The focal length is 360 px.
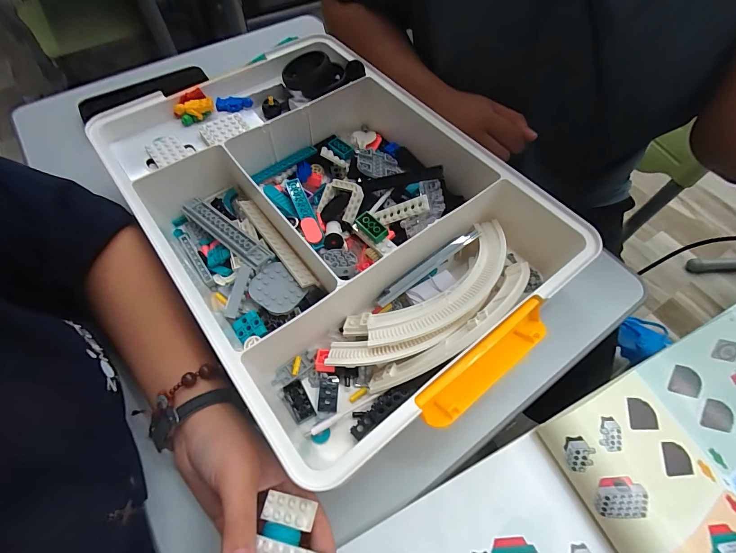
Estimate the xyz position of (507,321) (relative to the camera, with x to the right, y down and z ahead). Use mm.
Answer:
(104, 34, 267)

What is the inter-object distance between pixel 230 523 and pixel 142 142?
1.198ft

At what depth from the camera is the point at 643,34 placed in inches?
15.47

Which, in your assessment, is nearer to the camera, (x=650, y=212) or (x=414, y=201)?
(x=414, y=201)

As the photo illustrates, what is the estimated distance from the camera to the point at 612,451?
0.864 ft

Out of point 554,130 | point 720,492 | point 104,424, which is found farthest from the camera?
point 554,130

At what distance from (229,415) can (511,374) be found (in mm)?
236

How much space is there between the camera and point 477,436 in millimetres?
299

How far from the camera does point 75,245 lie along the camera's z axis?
0.910ft

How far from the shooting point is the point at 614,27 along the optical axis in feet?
1.332

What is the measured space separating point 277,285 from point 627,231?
75.0 cm

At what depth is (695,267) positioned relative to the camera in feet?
3.761

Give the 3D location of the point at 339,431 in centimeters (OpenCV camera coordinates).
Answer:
(-2.3, 12.5, 29.0)

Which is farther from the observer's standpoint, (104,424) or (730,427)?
(730,427)

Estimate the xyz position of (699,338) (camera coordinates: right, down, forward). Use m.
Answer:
(0.312, 0.058, 0.338)

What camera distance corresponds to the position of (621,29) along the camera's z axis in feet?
1.322

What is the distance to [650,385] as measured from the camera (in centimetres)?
31.0

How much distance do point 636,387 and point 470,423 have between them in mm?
145

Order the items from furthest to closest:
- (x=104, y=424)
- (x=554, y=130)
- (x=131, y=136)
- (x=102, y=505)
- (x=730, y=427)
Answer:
(x=554, y=130) > (x=131, y=136) > (x=730, y=427) > (x=104, y=424) > (x=102, y=505)

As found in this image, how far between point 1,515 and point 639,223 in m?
0.919

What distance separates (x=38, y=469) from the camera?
0.188 m

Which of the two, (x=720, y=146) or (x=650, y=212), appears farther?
(x=650, y=212)

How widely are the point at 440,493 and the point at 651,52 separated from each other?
0.496m
